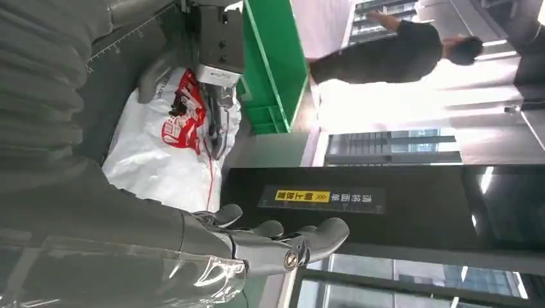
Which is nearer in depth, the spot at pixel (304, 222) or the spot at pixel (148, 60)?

the spot at pixel (148, 60)

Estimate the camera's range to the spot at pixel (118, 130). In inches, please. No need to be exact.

11in

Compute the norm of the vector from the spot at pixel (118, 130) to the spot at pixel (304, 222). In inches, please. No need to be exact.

10in

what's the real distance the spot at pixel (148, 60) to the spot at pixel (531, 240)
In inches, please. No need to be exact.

18in

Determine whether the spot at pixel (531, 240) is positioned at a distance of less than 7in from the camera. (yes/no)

no

